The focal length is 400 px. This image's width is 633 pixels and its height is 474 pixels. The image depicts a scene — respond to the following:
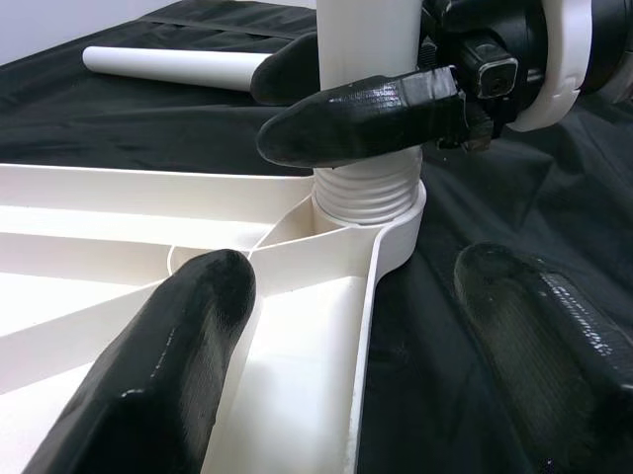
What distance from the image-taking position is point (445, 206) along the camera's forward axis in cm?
24.7

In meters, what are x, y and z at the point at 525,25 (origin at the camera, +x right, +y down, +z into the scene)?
(0.066, -0.067, 0.127)

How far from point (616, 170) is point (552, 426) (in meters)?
0.262

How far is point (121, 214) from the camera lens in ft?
0.843

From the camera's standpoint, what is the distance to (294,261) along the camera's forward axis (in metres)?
0.184

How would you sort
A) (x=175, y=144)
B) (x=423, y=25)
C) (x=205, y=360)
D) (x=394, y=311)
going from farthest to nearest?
(x=175, y=144) → (x=394, y=311) → (x=423, y=25) → (x=205, y=360)

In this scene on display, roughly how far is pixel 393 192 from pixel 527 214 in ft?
0.368

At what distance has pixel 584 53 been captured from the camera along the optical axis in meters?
0.127

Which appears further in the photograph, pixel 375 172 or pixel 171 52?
pixel 171 52

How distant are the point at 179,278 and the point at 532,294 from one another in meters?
0.063

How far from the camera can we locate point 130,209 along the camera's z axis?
10.05 inches

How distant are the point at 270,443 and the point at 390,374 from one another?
0.057 m

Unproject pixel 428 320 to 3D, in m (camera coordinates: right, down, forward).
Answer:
(0.051, 0.039, 0.188)

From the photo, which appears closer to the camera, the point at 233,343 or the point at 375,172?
the point at 233,343

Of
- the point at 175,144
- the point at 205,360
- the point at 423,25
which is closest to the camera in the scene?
the point at 205,360

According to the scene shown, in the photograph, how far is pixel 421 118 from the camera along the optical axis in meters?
0.129

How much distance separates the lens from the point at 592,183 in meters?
0.254

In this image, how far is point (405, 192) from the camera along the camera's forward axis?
181 mm

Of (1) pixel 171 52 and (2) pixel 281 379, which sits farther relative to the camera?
(1) pixel 171 52

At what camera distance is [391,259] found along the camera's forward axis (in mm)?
198

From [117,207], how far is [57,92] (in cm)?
28.6

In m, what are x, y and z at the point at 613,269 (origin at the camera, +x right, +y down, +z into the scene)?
(0.150, 0.017, 0.205)

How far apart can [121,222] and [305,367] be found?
6.26 inches
